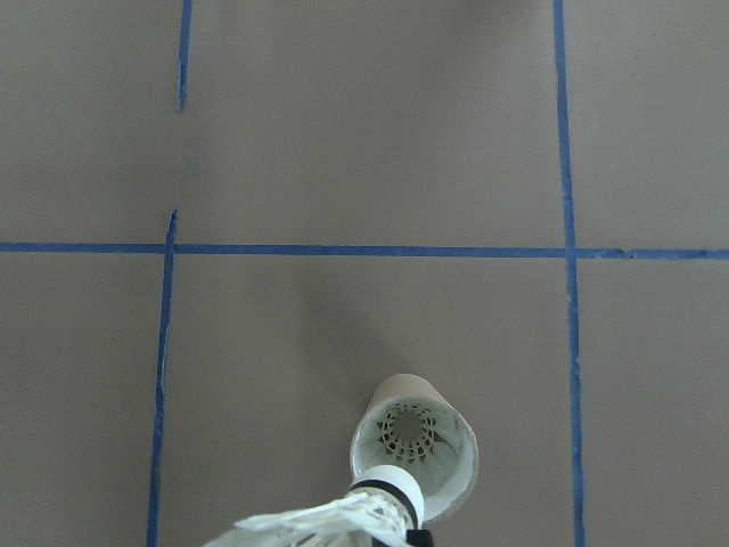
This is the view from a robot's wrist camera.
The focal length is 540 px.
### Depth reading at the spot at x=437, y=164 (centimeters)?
approximately 52.5 centimetres

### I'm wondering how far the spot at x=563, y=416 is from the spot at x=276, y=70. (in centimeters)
approximately 43.8 centimetres

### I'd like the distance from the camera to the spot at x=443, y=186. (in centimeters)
approximately 52.2 centimetres

